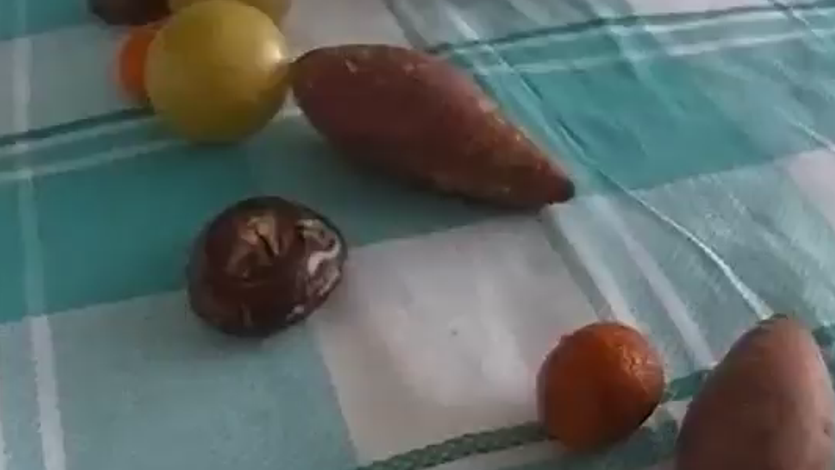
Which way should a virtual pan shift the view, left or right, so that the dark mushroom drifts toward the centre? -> Left
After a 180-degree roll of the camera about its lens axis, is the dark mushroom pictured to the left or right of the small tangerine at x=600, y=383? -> Right
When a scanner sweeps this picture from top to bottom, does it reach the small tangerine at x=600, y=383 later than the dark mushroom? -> Yes
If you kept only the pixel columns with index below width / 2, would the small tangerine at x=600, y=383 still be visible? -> No
